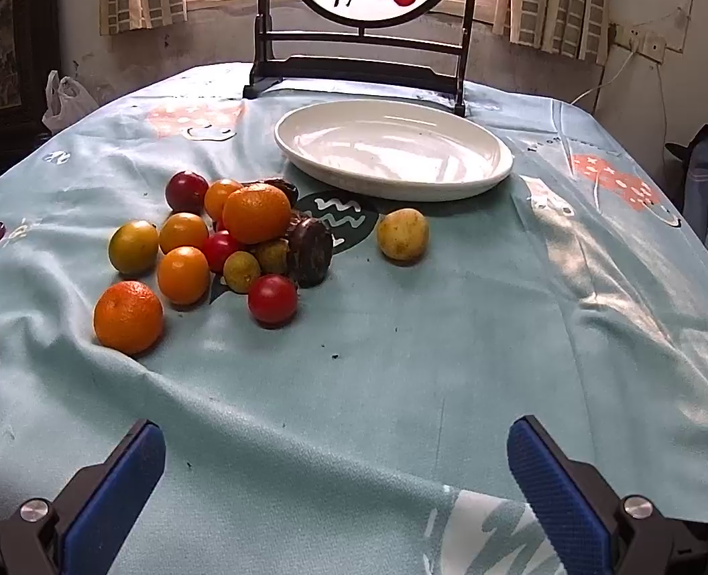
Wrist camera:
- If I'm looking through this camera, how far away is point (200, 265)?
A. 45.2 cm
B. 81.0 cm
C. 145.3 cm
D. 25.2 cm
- D.
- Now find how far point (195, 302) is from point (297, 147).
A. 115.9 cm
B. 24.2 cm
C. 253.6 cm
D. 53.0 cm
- B.
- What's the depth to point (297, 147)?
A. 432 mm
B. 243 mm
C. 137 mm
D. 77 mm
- A.
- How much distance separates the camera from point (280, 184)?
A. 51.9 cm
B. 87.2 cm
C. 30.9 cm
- C.
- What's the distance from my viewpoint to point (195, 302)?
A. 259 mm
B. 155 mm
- A.
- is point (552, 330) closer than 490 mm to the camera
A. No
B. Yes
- B.
